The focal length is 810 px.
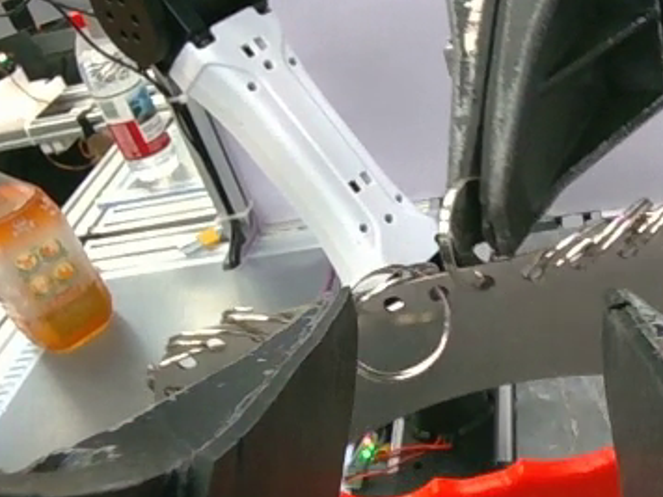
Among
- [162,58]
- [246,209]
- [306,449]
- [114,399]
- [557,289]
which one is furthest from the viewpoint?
[246,209]

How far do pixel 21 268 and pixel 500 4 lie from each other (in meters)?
0.685

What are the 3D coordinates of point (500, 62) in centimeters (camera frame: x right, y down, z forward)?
(3.5, -3.9, 16.5)

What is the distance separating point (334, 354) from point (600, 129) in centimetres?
10.0

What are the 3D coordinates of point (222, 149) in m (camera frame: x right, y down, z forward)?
(-0.108, -0.103, 0.868)

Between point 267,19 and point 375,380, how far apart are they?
0.378m

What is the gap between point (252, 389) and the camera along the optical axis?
10.1 centimetres

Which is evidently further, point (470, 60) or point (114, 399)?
point (114, 399)

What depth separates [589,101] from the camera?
0.191 m

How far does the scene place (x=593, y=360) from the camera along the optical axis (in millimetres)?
168

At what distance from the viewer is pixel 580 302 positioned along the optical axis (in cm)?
16.5

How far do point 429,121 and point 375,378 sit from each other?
669mm

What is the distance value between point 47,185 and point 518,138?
132.5 centimetres

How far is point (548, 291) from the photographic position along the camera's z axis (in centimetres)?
16.6

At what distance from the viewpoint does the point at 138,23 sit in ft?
1.604

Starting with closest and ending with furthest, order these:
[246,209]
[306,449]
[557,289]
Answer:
[306,449]
[557,289]
[246,209]

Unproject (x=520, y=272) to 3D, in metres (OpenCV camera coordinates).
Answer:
(0.040, 0.005, 0.166)

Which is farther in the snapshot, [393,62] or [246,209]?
[246,209]

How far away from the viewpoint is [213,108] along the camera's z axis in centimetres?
51.1

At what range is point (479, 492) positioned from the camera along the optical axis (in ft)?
0.679

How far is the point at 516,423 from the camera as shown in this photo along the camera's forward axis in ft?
1.918

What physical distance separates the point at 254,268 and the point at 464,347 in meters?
0.698

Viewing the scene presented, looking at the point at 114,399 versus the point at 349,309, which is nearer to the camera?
the point at 349,309
